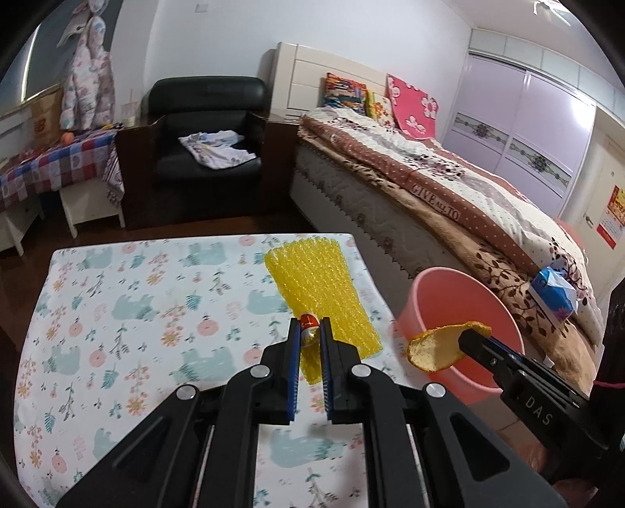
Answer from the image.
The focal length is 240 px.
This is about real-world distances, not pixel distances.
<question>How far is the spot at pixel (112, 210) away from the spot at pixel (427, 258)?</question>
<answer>142.3 cm</answer>
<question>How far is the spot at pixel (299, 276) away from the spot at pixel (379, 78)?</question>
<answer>227.5 cm</answer>
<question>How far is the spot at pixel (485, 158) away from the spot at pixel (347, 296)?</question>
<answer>308.9 cm</answer>
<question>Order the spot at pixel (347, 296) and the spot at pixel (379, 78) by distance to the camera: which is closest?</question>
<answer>the spot at pixel (347, 296)</answer>
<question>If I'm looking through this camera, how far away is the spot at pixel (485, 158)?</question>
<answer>208.1 cm</answer>
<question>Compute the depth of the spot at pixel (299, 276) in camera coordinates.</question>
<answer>13.0 cm</answer>
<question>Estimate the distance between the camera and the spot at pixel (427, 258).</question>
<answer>63.9 cm</answer>
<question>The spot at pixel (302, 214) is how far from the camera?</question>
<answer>130.7 cm</answer>
